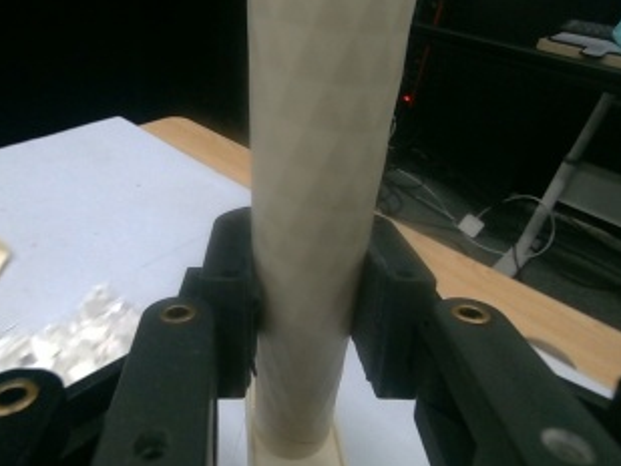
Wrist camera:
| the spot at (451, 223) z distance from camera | 175.2 cm |
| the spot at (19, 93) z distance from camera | 87.4 cm |
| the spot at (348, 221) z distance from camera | 7.8 cm |
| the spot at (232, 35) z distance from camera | 131.4 cm |
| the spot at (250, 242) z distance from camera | 9.0 cm |
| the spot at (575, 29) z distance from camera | 112.1 cm |
